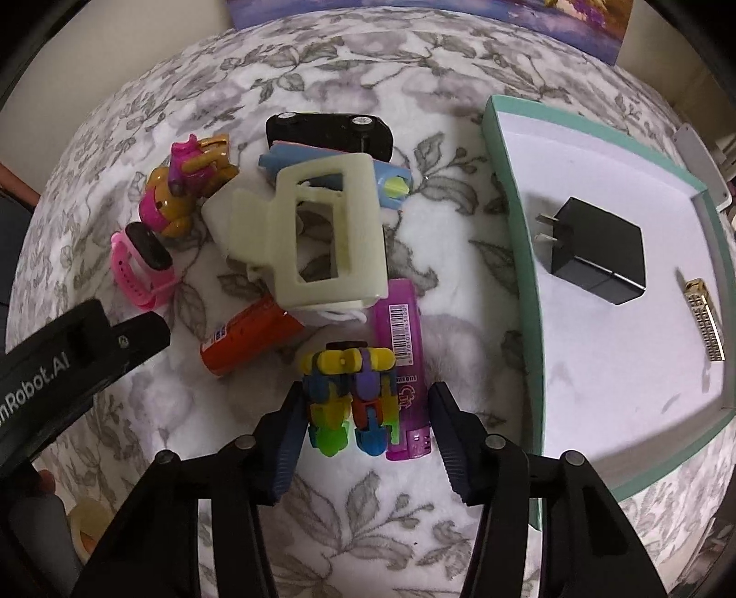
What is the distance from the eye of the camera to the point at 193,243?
0.151 metres

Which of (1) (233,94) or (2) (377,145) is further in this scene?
(1) (233,94)

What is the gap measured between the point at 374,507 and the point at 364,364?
3.16 inches

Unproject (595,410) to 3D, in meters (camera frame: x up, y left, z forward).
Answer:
(-0.052, -0.126, 0.111)

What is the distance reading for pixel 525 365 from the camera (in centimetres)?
12.3

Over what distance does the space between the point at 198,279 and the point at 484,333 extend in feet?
0.526

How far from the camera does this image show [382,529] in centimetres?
11.4

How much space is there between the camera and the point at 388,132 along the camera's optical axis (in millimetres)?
124

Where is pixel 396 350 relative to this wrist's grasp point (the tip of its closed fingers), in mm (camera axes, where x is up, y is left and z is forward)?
(22, -11, -11)

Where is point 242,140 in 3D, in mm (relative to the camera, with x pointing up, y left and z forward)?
(129, 91, 164)

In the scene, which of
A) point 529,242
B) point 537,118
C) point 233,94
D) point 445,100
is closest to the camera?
point 529,242

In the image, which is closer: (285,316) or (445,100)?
(285,316)

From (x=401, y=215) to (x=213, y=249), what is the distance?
11.1 centimetres

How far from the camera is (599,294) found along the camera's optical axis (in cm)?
11.6

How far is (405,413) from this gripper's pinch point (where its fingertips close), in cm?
2.2

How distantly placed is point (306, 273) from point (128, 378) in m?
0.149

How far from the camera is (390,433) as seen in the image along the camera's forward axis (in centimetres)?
10.7

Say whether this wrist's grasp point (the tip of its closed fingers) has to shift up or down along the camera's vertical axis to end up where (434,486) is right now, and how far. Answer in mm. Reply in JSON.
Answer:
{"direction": "down", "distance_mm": 46}

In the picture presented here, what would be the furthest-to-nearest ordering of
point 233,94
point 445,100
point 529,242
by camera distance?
1. point 233,94
2. point 445,100
3. point 529,242

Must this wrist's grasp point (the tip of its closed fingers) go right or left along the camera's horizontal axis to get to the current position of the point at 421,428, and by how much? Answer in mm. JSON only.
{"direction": "right", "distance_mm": 23}

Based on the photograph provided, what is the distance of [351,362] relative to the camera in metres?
0.097

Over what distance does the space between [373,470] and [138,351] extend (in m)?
0.116

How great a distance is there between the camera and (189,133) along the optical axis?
17.5cm

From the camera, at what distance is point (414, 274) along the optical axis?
0.444 feet

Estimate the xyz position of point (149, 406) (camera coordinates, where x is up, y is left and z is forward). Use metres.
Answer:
(-0.058, 0.139, 0.135)

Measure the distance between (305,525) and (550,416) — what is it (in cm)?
13.9

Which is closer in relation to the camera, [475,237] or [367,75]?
[475,237]
